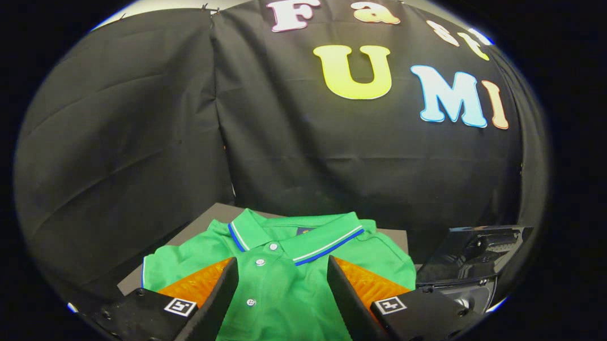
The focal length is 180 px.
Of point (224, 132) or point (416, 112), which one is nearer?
point (416, 112)

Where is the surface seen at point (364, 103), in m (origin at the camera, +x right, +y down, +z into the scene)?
(0.249, -0.311, 0.662)

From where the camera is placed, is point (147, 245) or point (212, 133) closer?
point (147, 245)

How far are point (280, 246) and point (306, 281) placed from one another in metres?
0.067

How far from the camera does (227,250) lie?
0.696ft

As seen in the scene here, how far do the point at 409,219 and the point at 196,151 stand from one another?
3.349ft

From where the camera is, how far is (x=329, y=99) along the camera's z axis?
2.235ft

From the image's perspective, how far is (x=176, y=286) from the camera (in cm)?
6.6

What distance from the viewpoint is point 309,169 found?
2.646 ft

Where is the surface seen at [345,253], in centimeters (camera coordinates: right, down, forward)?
(5.4, 11.4, 19.8)

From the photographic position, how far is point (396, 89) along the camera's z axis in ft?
1.984

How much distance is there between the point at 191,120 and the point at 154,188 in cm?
32.3

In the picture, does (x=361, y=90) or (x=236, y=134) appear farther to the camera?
(x=236, y=134)

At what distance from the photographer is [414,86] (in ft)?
1.871

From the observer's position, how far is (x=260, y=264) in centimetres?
18.2

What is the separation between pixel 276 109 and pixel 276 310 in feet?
2.412

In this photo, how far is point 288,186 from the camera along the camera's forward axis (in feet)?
2.770
